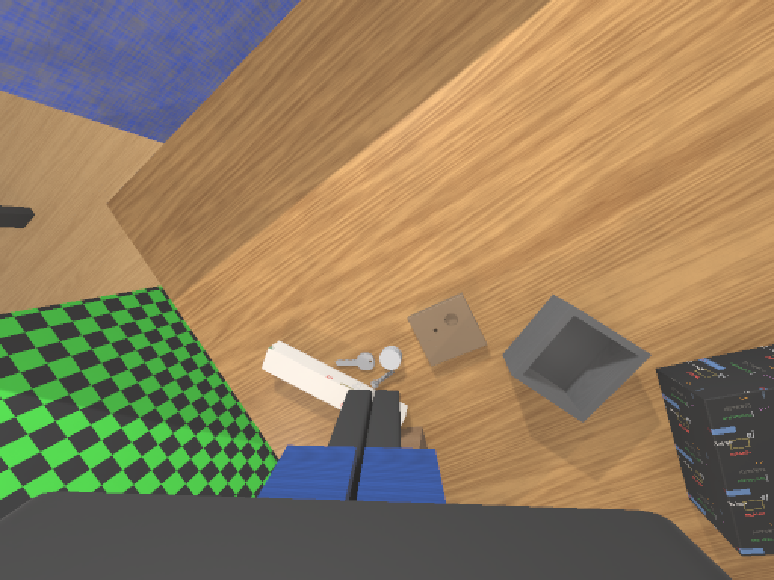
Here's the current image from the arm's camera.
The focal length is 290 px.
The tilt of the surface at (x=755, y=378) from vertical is 0°.
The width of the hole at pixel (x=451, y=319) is 0.014 m.
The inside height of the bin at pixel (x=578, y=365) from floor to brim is 0.041 m.
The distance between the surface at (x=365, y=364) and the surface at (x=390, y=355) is 0.039 m.
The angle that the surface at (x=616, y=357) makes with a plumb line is 0°.
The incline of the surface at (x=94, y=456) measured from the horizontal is 90°.
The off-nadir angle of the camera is 16°.
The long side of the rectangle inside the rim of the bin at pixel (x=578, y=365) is 0.068 m.
